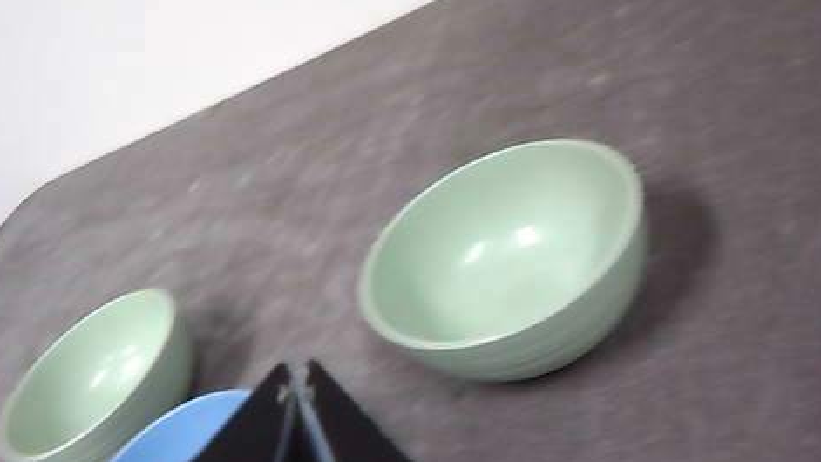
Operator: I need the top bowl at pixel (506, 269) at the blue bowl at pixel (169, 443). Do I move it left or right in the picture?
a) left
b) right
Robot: a
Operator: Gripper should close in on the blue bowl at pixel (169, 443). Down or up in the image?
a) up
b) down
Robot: b
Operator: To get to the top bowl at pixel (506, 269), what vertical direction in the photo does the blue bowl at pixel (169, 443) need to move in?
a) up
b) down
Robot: a
